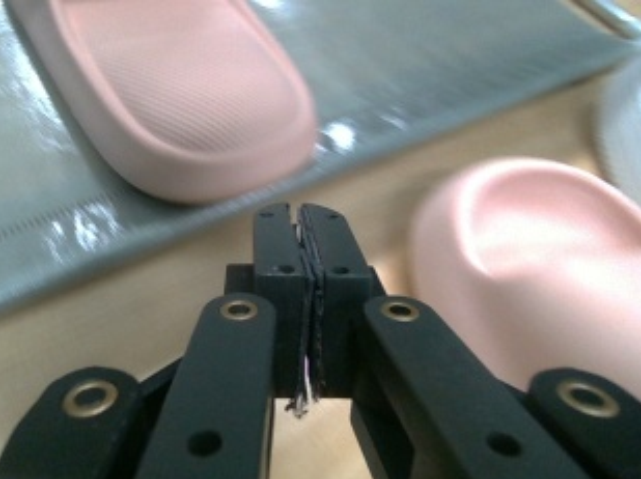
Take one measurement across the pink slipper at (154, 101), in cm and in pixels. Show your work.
True span ≈ 9.4 cm
Opposite edges: (67, 101), (312, 101)
Span in pixels = 312 − 67 = 245 px
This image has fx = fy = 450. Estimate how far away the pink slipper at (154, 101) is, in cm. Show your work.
Distance from the camera = focal length × true span ÷ span in pixels = 450 × 9.4 ÷ 245 = 17.3 cm
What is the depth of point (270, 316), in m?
0.07
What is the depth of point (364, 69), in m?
0.24
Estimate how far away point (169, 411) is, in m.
0.06
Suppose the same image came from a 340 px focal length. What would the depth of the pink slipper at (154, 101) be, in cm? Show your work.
Distance from the camera = focal length × true span ÷ span in pixels = 340 × 9.4 ÷ 245 = 13.0 cm
